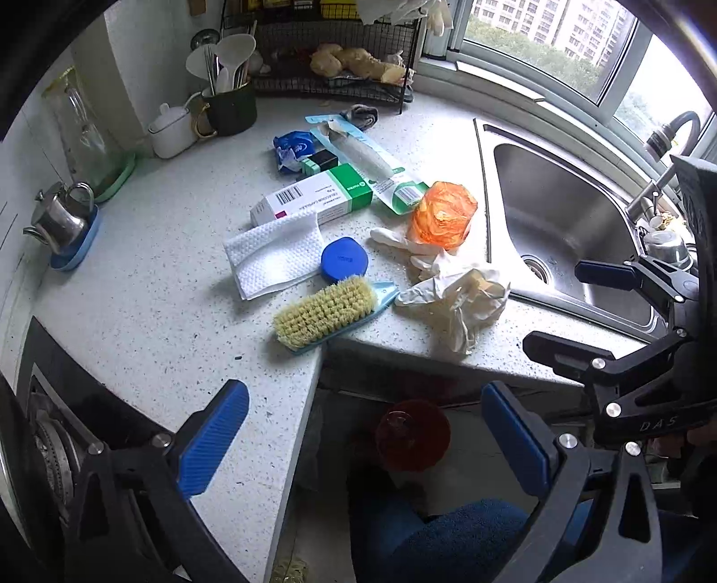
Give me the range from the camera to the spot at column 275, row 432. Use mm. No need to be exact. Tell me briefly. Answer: 204 mm or so.
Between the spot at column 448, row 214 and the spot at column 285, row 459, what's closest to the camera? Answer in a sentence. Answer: The spot at column 285, row 459 is nearer.
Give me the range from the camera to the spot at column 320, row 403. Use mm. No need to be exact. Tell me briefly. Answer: Around 789 mm.
